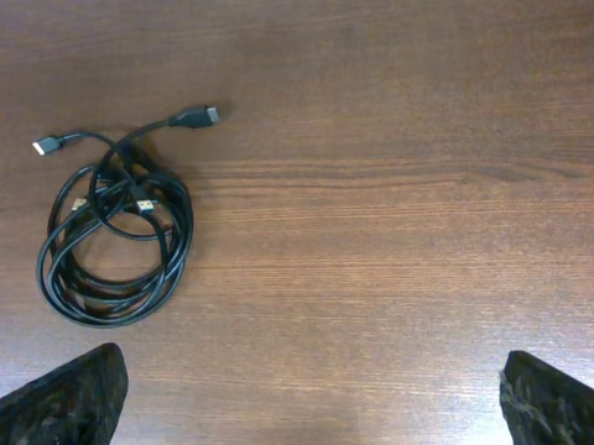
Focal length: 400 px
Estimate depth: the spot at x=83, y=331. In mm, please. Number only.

397

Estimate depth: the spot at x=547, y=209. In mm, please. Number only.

337

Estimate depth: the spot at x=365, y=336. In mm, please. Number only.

348

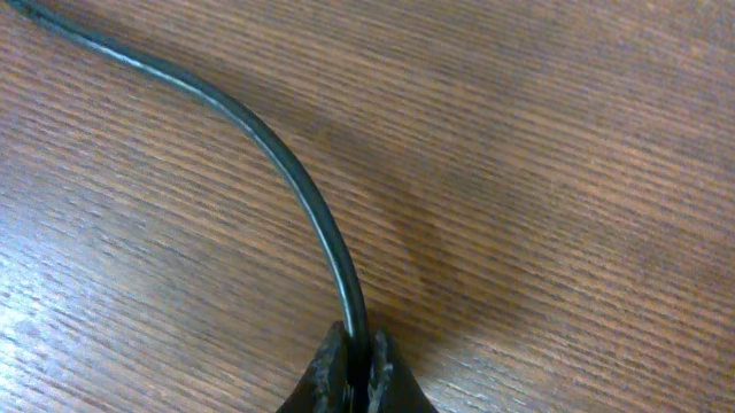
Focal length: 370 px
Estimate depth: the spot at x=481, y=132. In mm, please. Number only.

99

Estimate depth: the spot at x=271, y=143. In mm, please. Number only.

93

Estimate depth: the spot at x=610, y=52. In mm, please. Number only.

97

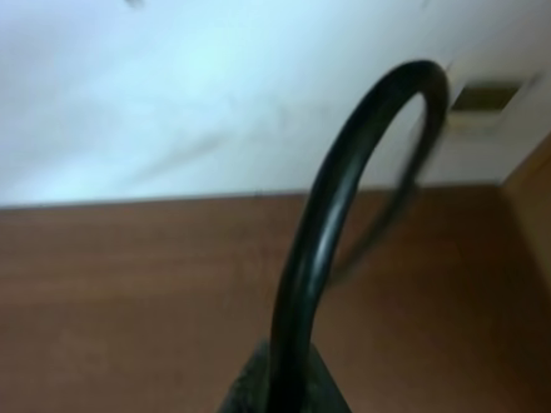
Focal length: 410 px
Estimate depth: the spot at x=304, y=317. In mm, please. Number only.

70

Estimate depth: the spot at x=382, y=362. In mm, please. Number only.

583

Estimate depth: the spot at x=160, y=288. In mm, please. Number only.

613

